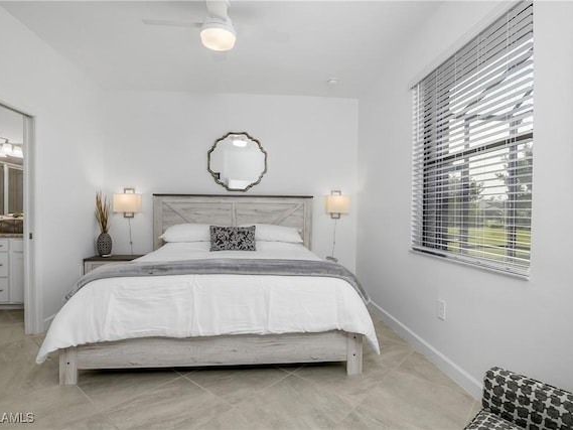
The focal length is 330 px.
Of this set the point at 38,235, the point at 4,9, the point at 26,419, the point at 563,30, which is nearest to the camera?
the point at 563,30

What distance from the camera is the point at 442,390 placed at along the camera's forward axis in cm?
206

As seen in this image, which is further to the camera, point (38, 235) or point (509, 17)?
point (38, 235)

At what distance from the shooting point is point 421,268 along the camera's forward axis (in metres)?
2.66

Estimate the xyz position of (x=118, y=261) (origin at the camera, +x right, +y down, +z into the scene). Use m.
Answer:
(-1.91, 0.52, 3.70)

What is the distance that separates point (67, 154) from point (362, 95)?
3.47m

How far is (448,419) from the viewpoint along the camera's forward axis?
1.77 metres

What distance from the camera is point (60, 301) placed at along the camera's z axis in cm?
334

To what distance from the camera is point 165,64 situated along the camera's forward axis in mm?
3406

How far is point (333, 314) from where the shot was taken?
7.11ft

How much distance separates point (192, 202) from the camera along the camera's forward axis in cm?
414

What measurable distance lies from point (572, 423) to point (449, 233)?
145 centimetres

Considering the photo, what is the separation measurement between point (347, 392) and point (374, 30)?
9.06ft

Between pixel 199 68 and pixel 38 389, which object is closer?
pixel 38 389

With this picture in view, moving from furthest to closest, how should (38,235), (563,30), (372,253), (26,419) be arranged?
1. (372,253)
2. (38,235)
3. (26,419)
4. (563,30)

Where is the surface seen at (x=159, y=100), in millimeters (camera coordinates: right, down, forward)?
(-1629, -1475, 4194)

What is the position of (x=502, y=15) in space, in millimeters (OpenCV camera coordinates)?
(1218, -1127, 1843)

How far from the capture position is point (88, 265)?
3.68 metres

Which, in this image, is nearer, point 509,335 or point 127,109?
point 509,335

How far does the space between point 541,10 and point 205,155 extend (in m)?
3.54

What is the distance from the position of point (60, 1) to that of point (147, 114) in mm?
1811

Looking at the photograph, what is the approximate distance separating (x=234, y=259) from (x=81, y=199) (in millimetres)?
2360

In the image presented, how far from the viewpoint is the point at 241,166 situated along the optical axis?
429 cm
